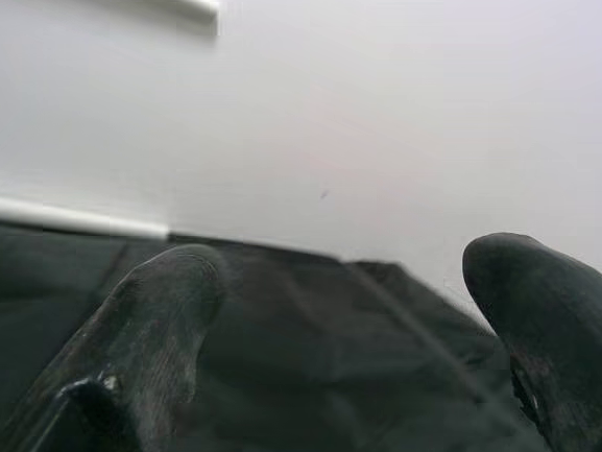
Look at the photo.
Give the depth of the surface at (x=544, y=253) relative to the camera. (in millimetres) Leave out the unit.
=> 80
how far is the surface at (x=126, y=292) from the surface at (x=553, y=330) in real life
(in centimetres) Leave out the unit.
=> 7.2
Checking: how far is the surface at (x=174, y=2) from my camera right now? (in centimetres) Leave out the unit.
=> 49.5
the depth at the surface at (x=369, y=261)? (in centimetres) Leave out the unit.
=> 66.6
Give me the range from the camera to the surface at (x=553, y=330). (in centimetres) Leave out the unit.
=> 7.1
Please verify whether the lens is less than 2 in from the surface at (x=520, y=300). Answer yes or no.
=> no
